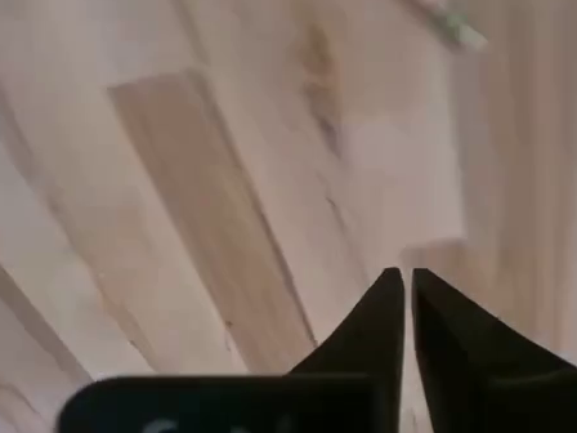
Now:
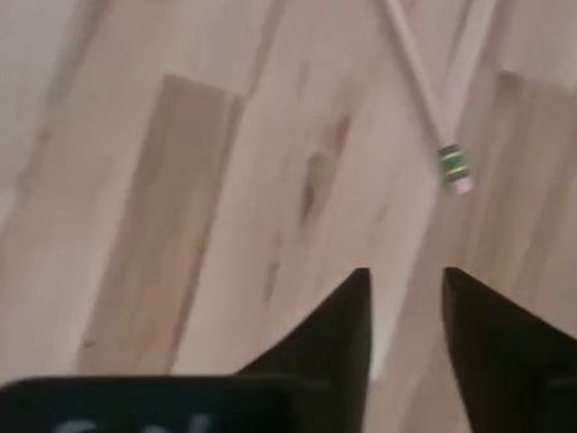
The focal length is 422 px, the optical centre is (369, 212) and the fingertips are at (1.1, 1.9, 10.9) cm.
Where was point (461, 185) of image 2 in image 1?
[470, 41]
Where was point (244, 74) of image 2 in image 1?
[179, 41]
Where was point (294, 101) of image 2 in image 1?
[254, 43]
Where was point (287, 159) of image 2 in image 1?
[284, 104]
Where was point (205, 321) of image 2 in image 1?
[305, 269]
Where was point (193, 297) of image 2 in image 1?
[280, 251]
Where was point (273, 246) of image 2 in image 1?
[320, 183]
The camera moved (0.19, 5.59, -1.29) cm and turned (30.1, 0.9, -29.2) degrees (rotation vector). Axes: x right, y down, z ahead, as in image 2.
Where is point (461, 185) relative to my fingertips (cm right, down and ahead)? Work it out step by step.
Same point in image 1: (470, 41)
Lens distortion: small
Without the rotation = (470, 41) rotated by (-30.1, -0.9, 29.2) degrees = (472, 329)
Disparity in y = 329 - 185 = 144 px
Pixels from centre = 329 - 212 = 117 px
Depth = (focal length · move down - pixels from centre · move ahead) / disparity = (422 · 5.59 - 117 · (-1.29)) / 144 = (2358.98 - (-150.93)) / 144 = 2509.91 / 144 = 17.4 cm
Right of the camera = (x - centre x) · depth / focal length = (461 - 369) · 17.4 / 422 = 3.8 cm
Down from the camera = (y - centre y) · depth / focal length = (185 - 212) · 17.4 / 422 = -1.1 cm
Offset = (right, down, depth) - fingertips = (3.8, -1.1, 17.4) - (1.1, 1.9, 10.9) = (2.7, -3.0, 6.5) cm
If I closed now, would that point be between the fingertips? no
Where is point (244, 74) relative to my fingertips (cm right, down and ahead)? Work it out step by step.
Same point in image 1: (179, 41)
Lens distortion: small
Without the rotation = (179, 41) rotated by (-30.1, -0.9, 29.2) degrees = (237, 198)
Disparity in y = 198 - 74 = 124 px
Pixels from centre = 198 - 212 = -14 px
Depth = (focal length · move down - pixels from centre · move ahead) / disparity = (422 · 5.59 - (-14) · (-1.29)) / 124 = (2358.98 - 18.06) / 124 = 2340.92 / 124 = 18.9 cm
Right of the camera = (x - centre x) · depth / focal length = (244 - 369) · 18.9 / 422 = -5.6 cm
Down from the camera = (y - centre y) · depth / focal length = (74 - 212) · 18.9 / 422 = -6.2 cm
Offset = (right, down, depth) - fingertips = (-5.6, -6.2, 18.9) - (1.1, 1.9, 10.9) = (-6.7, -8.1, 8.0) cm
If I closed now, would that point be between the fingertips? no
